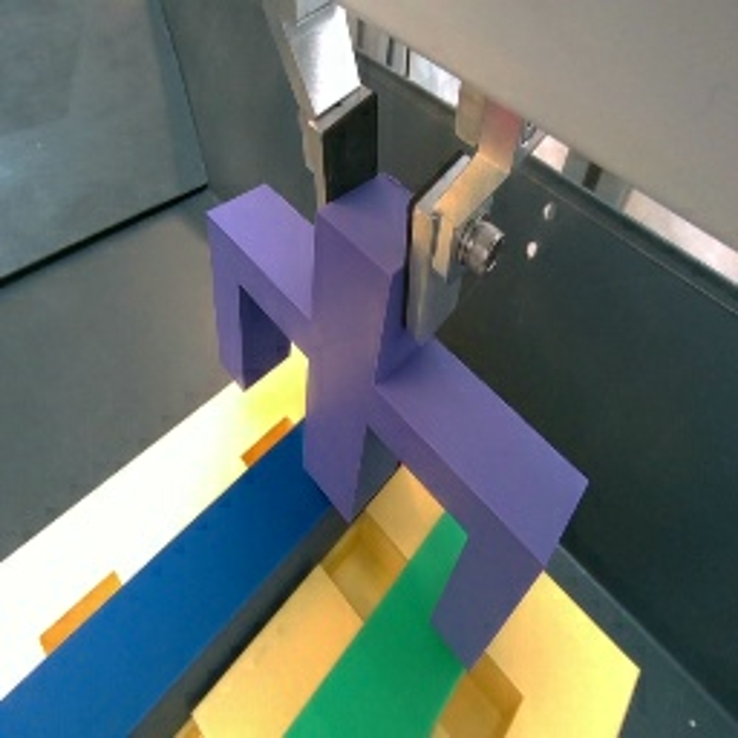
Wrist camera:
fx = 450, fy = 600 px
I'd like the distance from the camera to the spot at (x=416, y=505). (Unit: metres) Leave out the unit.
0.237
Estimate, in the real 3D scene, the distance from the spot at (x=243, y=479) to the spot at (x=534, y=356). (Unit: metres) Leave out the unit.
0.187
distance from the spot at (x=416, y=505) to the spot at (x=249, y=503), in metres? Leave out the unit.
0.088
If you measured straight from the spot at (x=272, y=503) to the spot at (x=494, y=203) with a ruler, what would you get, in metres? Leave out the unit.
0.192
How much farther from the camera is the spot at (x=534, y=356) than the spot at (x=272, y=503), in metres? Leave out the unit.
0.084
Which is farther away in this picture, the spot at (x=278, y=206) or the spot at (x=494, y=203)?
spot at (x=494, y=203)
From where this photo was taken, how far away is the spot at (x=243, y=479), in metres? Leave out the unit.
0.205
